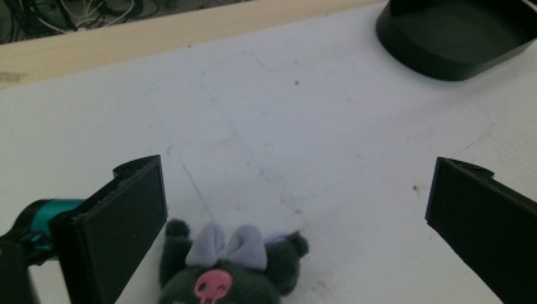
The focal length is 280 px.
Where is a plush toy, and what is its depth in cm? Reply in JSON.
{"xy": [243, 272], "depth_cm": 14.1}
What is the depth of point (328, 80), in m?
0.306
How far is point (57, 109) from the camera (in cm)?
22.7
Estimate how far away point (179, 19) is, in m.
0.341
